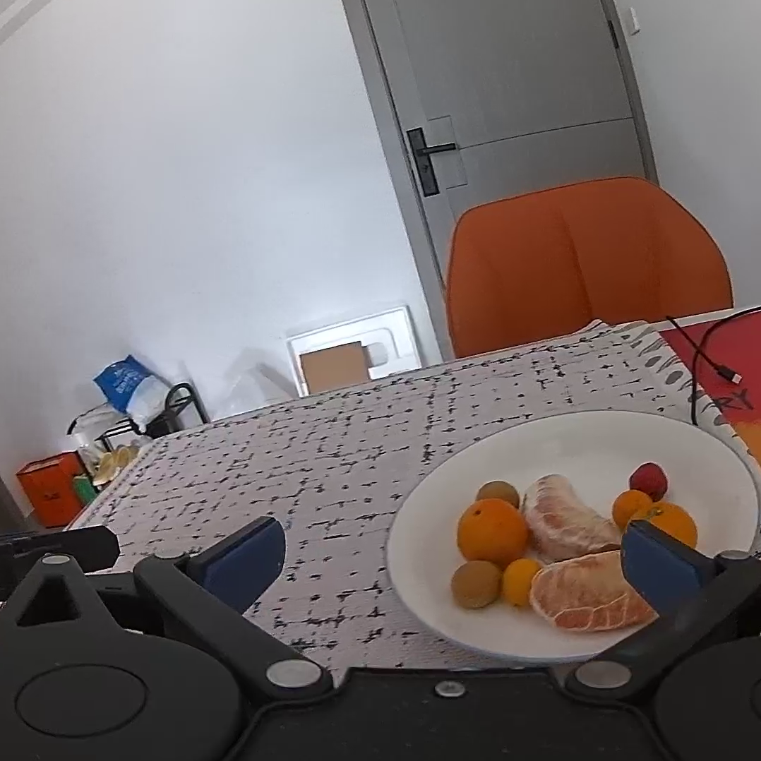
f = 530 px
- distance from camera to the white plate? In m, please.
- Approx. 0.346 m
- distance from camera to the red fruit at (648, 479)? In m, please.
- Approx. 0.293 m
- distance from camera to the brownish-green round fruit at (476, 584)? In m, please.
- Approx. 0.260 m
- The brownish-green round fruit at (476, 584) less wide than 0.01 m? Return a boolean.
- False
- Could you tell me how far apart the red fruit at (648, 479) and the white plate at (594, 447) really are? In m, please.
- Approx. 0.058 m
